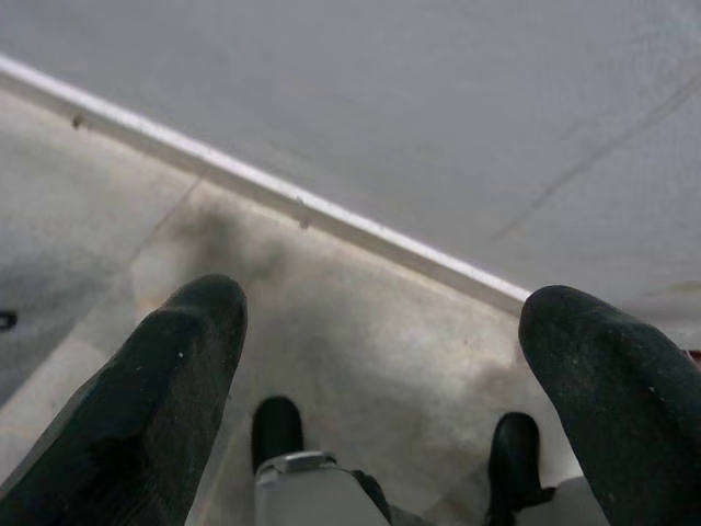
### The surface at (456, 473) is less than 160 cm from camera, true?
Yes

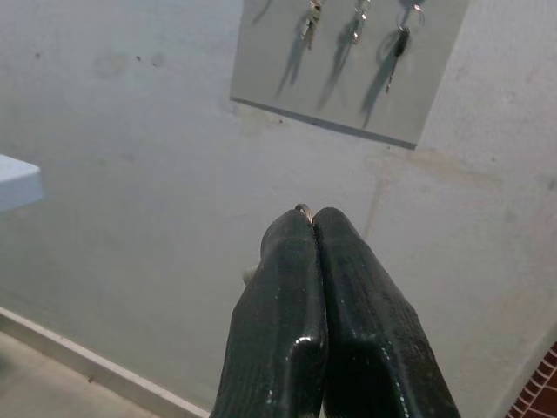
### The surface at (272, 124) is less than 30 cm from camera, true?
No

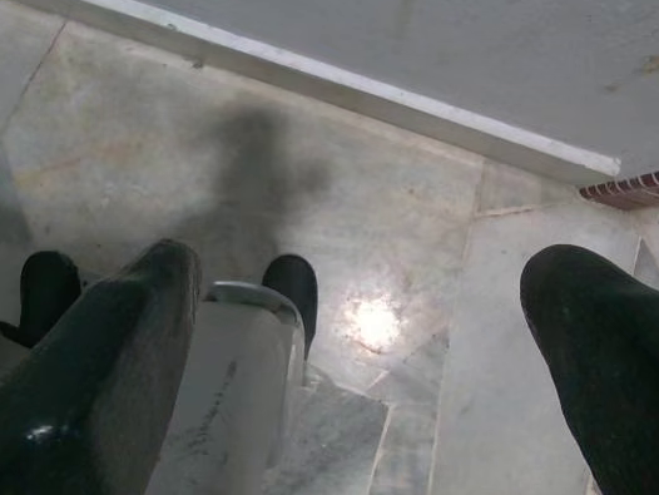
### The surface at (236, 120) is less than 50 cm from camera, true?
No

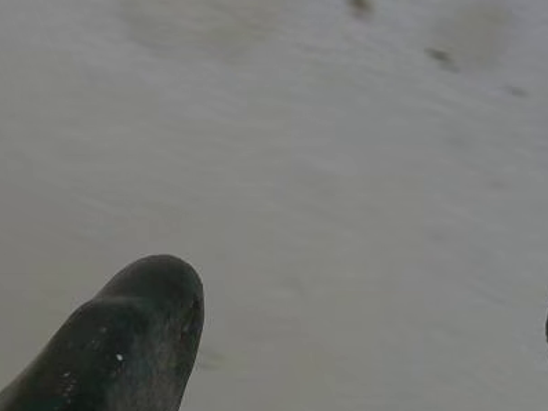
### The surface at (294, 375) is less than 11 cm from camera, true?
No

